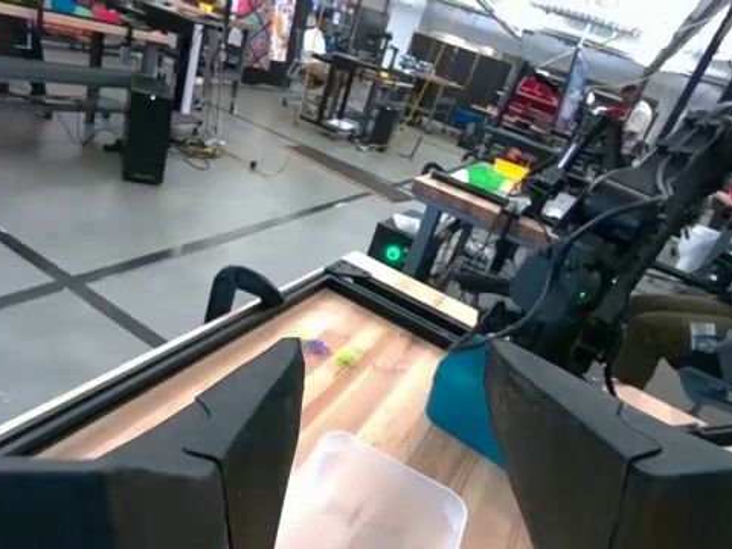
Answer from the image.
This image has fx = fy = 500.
> Which lies at the greater depth: pixel (16, 516) or pixel (622, 389)?
pixel (622, 389)
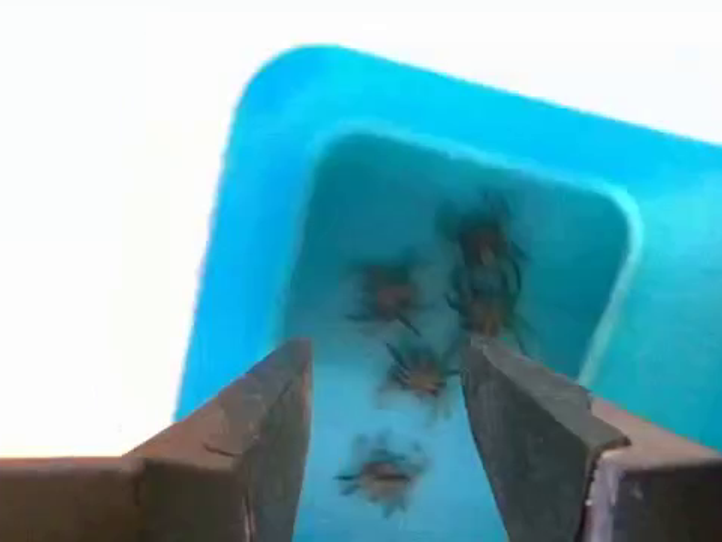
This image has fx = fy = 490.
> Which lies at the greater depth: pixel (78, 151) or pixel (277, 411)?
pixel (78, 151)
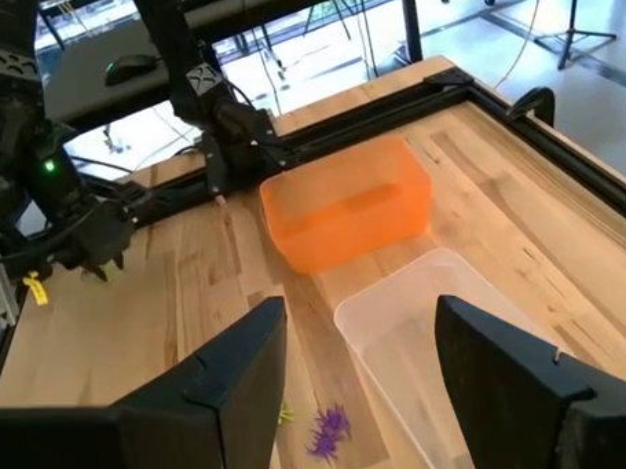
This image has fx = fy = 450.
> Which lies at the greater depth: pixel (413, 413) or pixel (198, 88)?
pixel (198, 88)
